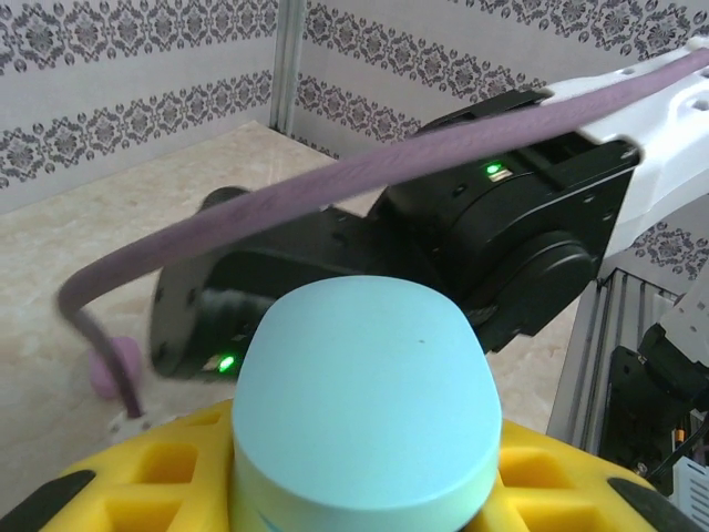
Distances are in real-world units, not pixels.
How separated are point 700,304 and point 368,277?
1.385ft

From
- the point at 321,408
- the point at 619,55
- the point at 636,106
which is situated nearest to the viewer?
the point at 321,408

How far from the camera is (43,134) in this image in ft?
1.851

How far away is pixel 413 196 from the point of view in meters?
0.171

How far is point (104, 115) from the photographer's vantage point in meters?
0.625

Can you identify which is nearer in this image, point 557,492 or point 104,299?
point 557,492

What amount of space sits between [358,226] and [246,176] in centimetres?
61.7

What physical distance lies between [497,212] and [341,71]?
2.623 feet

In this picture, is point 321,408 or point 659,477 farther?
point 659,477

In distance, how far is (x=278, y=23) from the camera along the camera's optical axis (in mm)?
838

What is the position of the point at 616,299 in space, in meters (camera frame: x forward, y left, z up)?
(0.684, -0.427, -0.048)

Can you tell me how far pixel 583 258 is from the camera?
0.141 meters

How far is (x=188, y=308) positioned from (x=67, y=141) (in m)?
0.599

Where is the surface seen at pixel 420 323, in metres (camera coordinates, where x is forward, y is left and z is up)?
(0.078, -0.013, -0.010)

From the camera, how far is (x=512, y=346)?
561mm

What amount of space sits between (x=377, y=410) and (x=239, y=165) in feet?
2.509

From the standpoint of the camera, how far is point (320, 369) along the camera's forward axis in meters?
0.067

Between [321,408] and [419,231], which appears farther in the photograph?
[419,231]

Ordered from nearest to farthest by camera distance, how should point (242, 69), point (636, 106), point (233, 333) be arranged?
point (233, 333) → point (636, 106) → point (242, 69)

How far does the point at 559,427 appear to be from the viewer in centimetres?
48.1

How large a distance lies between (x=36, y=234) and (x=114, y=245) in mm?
98

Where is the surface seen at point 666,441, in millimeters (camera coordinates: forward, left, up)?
(480, -356, -192)

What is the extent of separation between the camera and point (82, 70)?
0.569 metres
